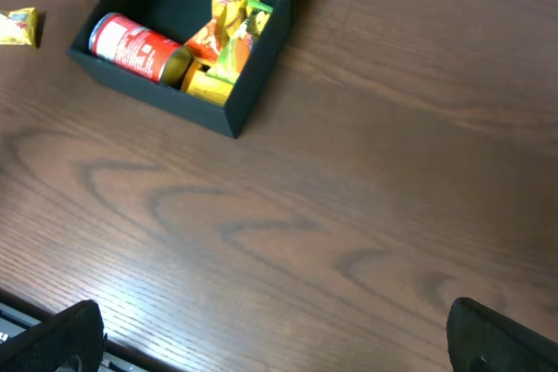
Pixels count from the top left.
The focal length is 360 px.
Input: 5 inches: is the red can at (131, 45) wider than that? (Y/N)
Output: N
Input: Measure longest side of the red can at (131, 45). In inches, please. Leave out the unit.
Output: 4.3
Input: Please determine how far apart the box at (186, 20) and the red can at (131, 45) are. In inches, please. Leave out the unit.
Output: 4.6
